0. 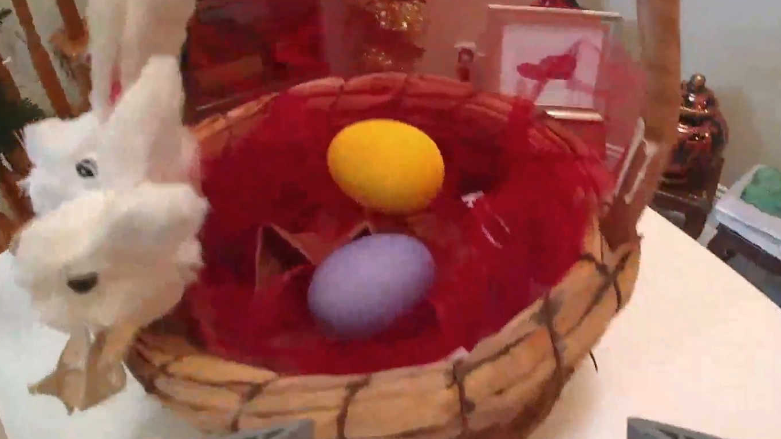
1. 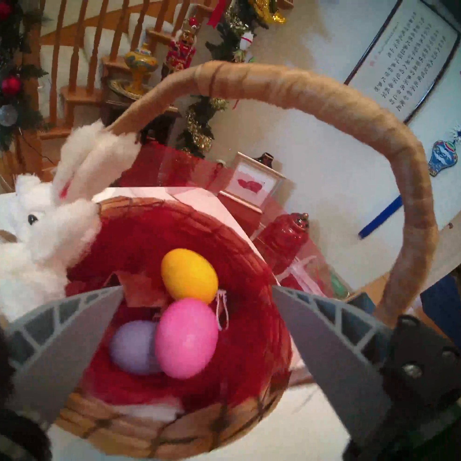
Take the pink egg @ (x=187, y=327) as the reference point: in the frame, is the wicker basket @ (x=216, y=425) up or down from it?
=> Down.
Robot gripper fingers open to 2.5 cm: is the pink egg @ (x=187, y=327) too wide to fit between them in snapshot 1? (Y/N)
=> Y.
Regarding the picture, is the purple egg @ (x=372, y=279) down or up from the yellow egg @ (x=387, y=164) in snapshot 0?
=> Down.
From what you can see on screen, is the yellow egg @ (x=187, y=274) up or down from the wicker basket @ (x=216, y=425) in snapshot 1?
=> Up.
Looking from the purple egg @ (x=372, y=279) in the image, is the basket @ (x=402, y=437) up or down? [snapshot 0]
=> Down.
